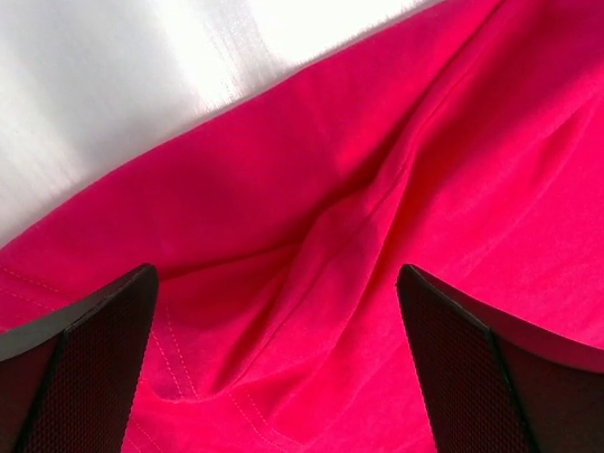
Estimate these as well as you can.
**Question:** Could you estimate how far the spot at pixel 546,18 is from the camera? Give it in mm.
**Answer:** Around 156 mm

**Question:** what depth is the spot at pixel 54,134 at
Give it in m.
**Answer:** Around 0.148 m

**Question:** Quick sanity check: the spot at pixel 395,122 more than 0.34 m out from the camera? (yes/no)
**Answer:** No

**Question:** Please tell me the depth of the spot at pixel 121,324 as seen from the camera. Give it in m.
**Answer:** Around 0.115 m

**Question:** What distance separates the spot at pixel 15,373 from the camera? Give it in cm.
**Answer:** Around 6.9 cm

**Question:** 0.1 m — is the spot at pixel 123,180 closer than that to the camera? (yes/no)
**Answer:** No

